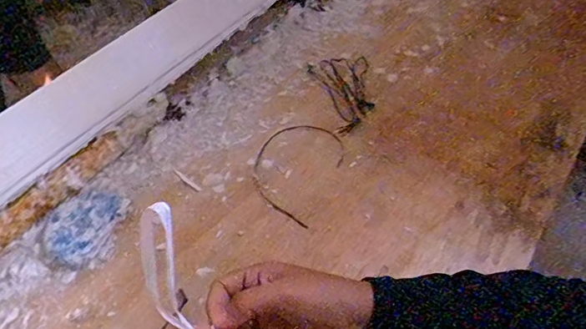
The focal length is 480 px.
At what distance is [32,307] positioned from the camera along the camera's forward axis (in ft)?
1.512

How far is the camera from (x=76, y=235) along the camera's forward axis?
491mm

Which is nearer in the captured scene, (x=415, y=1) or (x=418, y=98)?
(x=418, y=98)

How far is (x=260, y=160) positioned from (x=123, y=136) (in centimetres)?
16.6

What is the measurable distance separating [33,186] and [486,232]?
0.470 meters

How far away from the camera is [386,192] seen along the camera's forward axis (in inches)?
20.99

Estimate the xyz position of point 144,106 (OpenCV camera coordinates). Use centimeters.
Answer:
(-18.2, -7.1, 59.2)

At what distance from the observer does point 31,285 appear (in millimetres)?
477

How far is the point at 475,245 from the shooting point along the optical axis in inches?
18.93

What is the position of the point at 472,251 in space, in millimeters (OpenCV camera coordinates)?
(178, 86, 476)

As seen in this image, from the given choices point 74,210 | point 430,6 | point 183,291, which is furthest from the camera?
point 430,6

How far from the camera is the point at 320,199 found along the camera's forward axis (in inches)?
20.69

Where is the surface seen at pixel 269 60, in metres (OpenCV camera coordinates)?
(-0.035, -0.153, 0.707)

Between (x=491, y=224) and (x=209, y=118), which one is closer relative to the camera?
(x=491, y=224)

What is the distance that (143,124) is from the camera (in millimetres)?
591

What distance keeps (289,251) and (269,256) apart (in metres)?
0.021

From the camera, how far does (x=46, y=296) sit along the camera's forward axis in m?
0.468

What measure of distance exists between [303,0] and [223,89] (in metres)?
0.234

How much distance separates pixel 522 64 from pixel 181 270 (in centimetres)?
48.5

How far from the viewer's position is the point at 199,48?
64.1cm

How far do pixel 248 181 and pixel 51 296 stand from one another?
0.228 metres

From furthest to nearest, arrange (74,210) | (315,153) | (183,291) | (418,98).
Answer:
(418,98) > (315,153) > (74,210) > (183,291)

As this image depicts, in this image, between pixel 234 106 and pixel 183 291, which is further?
pixel 234 106
